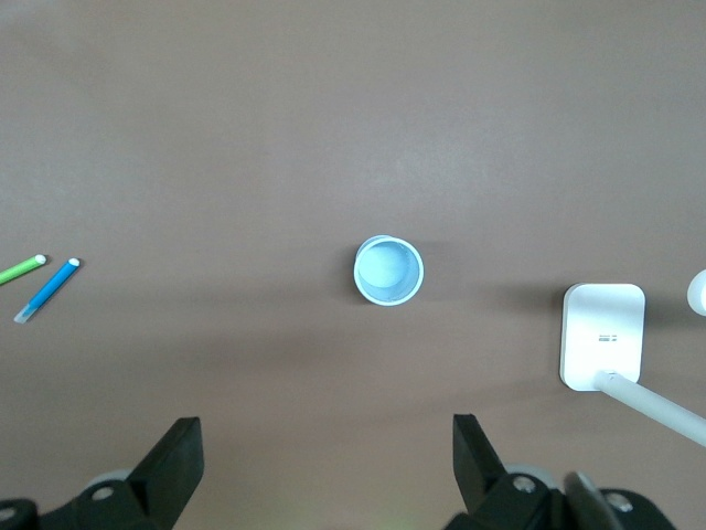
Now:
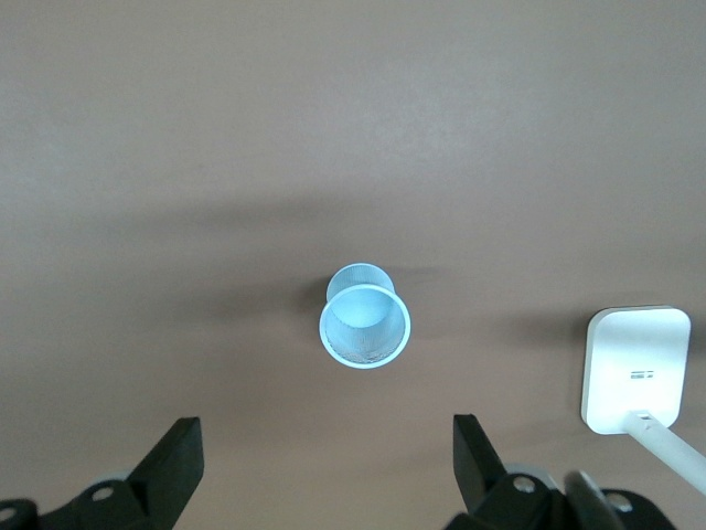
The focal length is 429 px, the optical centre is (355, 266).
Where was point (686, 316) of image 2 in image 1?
[641, 291]
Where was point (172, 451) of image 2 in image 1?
on the gripper
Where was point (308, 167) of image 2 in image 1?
[348, 158]
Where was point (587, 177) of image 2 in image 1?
[560, 176]
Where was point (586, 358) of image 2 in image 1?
[562, 323]
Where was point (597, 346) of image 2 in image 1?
[571, 312]
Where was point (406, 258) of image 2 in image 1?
[420, 233]
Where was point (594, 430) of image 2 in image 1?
[571, 387]
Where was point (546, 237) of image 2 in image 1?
[529, 222]
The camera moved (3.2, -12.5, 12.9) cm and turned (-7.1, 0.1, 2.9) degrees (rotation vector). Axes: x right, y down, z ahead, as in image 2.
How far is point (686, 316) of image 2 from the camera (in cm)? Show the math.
Same point in image 1: (641, 291)
Lens distortion: small
Corrected for the turn = (641, 291) rotated by (7.1, -0.1, -2.9) degrees = (640, 223)
Shift in y = 223 - 316 = -93 px
Pixels from centre = 223 - 266 = -43 px
Depth = (focal length * move down - pixels from centre * move ahead) / shift = (429 * (-12.5) - (-43) * 12.9) / (-93) = (-5362.5 - (-554.7)) / (-93) = -4807.8 / (-93) = 51.7 cm
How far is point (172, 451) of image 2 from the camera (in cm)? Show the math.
Same point in image 1: it moves with the camera, so can't triangulate
Estimated depth ~ 12.6 cm
